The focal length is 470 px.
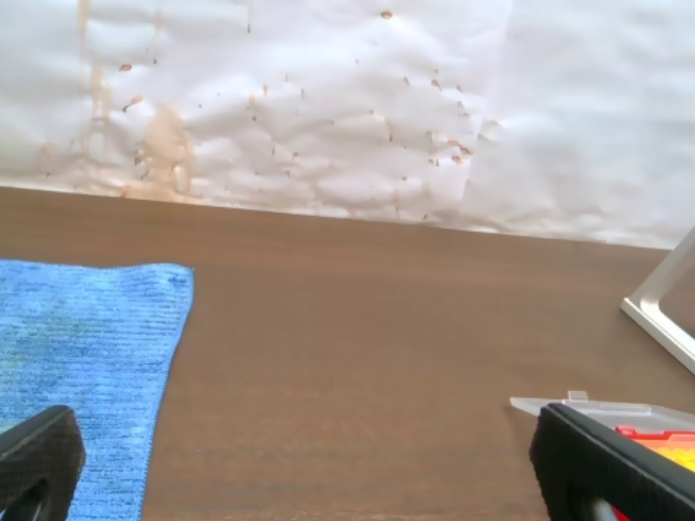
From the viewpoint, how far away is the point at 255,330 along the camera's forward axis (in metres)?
0.394

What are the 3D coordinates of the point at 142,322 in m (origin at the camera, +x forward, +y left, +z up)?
(0.370, 0.168, -0.051)

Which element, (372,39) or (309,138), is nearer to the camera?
(372,39)

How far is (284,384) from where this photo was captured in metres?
0.347

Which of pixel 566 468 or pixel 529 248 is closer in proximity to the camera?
pixel 566 468

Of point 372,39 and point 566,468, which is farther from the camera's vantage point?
point 372,39

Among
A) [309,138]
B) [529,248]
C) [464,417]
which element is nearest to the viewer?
[464,417]

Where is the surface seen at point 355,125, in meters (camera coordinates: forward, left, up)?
(0.588, -0.009, 0.168)

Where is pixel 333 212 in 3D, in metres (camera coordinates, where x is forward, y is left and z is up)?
(0.636, 0.020, 0.065)

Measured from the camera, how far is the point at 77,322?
35.4cm

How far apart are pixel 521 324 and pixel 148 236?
400 millimetres

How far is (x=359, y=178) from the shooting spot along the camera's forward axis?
621 millimetres

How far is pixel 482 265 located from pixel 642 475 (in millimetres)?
526

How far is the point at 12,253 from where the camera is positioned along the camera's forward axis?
1.380 feet

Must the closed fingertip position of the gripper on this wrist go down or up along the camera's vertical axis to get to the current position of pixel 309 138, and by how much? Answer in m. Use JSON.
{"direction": "up", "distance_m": 0.189}

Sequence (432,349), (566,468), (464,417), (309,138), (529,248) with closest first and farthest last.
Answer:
1. (566,468)
2. (464,417)
3. (432,349)
4. (309,138)
5. (529,248)

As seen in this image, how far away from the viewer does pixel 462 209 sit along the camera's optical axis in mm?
662

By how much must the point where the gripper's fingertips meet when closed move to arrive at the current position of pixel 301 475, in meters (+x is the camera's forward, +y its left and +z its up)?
(0.188, 0.018, -0.095)

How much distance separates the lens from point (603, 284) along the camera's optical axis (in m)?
0.595

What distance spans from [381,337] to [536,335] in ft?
0.519

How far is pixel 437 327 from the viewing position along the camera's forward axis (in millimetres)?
451

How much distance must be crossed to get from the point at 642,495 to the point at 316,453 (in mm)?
256

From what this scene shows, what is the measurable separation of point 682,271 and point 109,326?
0.536 metres

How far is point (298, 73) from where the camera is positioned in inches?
21.70

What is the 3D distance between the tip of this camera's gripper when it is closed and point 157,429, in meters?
0.234

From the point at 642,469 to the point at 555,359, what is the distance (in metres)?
0.402

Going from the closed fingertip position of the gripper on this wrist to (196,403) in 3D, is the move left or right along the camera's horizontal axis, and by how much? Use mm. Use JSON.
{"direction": "left", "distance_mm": 94}
